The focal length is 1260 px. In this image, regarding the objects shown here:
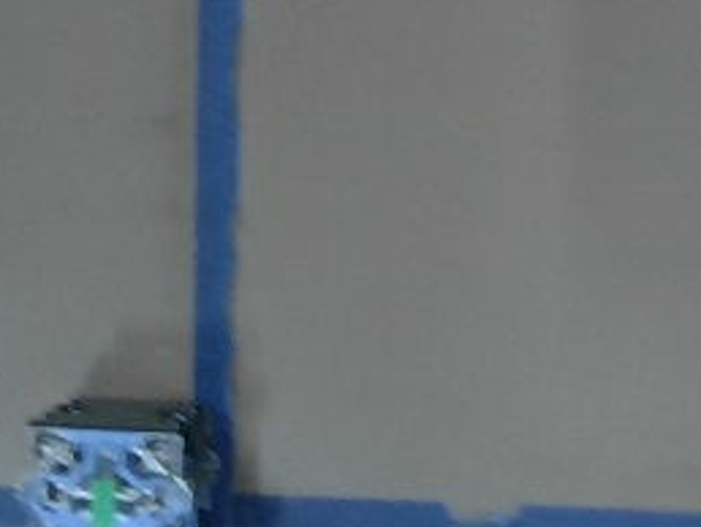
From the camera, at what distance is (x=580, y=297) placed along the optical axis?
0.908 ft

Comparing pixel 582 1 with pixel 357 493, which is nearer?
pixel 582 1

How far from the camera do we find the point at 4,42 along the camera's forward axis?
28.1cm

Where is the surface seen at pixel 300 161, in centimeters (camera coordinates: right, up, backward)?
(-1.1, 2.2, -27.9)

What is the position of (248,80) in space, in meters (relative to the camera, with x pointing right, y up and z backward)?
(-0.022, 0.040, -0.277)

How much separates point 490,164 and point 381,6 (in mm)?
41

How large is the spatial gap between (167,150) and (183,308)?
0.117ft

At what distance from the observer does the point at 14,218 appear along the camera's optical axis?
287 mm

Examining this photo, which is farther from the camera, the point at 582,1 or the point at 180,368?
the point at 180,368

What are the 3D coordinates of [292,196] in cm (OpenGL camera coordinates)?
(-1.3, 1.5, -28.0)

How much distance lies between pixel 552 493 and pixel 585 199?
0.218ft

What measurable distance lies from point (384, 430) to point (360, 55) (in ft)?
0.275

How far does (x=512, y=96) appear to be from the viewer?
272 mm

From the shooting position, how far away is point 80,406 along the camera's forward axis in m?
0.283

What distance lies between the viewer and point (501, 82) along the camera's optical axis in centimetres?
27.2

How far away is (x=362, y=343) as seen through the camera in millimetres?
283

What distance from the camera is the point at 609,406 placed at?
11.01 inches

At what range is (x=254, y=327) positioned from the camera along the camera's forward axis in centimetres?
28.5

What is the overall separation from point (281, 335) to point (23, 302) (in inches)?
2.36

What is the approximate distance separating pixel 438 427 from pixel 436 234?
44mm
